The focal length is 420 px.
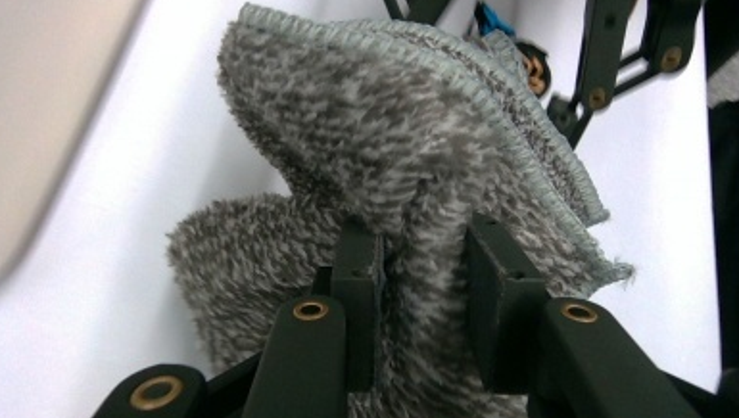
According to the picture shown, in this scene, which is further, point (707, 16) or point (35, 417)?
point (707, 16)

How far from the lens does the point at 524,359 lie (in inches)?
2.99

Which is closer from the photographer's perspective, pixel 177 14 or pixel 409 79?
pixel 409 79

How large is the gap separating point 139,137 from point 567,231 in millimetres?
183

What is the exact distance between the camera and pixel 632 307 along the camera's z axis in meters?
0.19

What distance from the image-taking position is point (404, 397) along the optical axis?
3.70 inches

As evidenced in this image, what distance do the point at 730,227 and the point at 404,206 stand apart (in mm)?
302

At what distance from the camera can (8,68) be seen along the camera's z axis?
5.81 inches

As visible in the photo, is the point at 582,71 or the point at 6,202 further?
the point at 6,202

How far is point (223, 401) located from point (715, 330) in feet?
0.74

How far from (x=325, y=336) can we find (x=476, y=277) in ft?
0.12

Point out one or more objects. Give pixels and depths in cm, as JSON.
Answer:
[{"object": "grey towel", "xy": [398, 148], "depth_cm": 9.0}]

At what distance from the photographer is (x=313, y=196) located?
113 millimetres

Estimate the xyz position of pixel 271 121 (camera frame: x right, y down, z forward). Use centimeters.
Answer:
(-2.3, -2.0, 9.8)

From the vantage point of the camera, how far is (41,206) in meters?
0.18

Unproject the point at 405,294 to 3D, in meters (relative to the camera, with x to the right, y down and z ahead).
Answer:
(0.008, 0.019, 0.094)

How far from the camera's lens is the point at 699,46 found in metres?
0.23

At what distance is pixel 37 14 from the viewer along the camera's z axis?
6.01 inches
